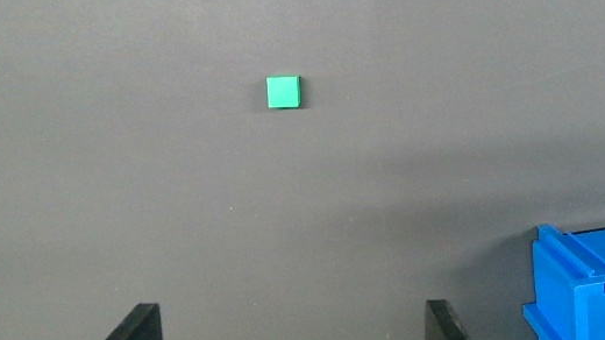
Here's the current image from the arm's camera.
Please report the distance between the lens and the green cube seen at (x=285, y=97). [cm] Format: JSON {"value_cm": 52.8}
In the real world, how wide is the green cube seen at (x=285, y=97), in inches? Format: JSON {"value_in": 1.4}
